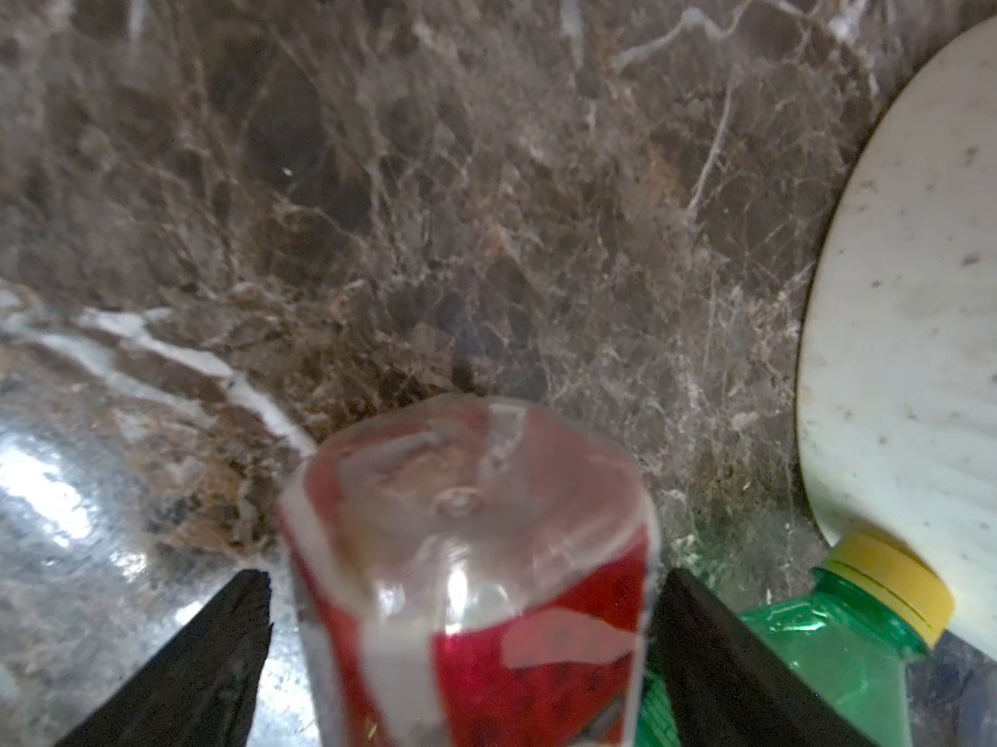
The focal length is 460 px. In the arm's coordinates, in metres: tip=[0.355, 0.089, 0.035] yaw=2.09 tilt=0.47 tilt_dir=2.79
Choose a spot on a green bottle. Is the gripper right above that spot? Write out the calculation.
Green bottle: at (846, 634)
Spot straight below the gripper: (420, 532)
Offset right in the picture ≈ 0.123 m
Offset up in the picture ≈ -0.040 m
Picture right, in the arm's axes = (cos(yaw), sin(yaw)) = (cos(2.09), sin(2.09)) = (-0.496, 0.868)
Picture up, in the arm's axes = (-sin(yaw), cos(yaw)) = (-0.868, -0.496)
Move = offset right · picture right + offset up · picture up = 0.123 · (-0.496, 0.868) + (-0.040) · (-0.868, -0.496) = (-0.026, 0.127) m
New position = tip + move = (0.355, 0.089) + (-0.026, 0.127) = (0.329, 0.216) m
Length of the move = √((-0.026)² + 0.127²) = 0.130 m
Lined up (within 0.02 m)? 0.130 ≥ 0.02, so no
